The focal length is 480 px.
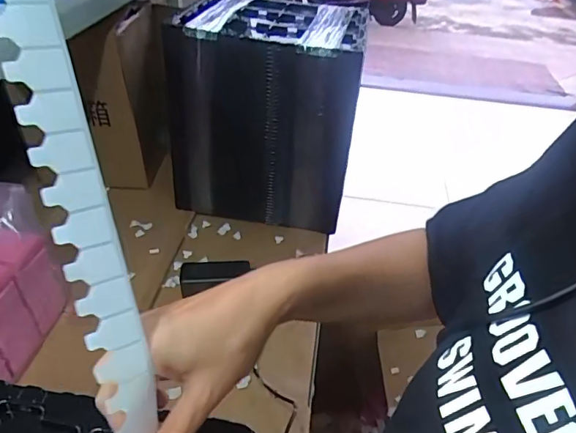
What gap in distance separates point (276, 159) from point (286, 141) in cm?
4.8

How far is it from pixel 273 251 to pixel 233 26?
0.444 metres

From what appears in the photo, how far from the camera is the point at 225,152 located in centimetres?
99.4

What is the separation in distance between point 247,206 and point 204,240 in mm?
120

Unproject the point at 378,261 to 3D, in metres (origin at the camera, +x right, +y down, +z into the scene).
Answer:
(0.074, 0.037, 0.388)

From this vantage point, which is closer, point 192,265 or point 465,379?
point 465,379

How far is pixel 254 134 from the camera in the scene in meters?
0.959

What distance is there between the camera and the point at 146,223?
102.1 cm

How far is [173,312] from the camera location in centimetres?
30.0

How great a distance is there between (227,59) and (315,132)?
0.204m

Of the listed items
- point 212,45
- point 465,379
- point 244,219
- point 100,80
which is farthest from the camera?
point 244,219

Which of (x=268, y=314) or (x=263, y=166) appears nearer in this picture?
(x=268, y=314)

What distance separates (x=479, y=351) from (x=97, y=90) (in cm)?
92.4

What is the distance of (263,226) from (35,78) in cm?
80.0

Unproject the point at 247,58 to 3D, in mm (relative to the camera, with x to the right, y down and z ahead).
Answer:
(-71, -273, 846)

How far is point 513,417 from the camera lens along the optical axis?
22.1cm

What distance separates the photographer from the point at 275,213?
1036 mm

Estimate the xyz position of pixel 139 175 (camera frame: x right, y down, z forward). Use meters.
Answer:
(-0.339, -0.093, 1.098)

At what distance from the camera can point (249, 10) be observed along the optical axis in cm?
97.5

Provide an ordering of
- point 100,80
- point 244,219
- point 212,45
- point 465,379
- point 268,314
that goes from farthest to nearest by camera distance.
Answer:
point 244,219 → point 100,80 → point 212,45 → point 268,314 → point 465,379

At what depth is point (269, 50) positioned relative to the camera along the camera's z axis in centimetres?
83.3

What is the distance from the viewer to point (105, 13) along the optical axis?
0.936 metres
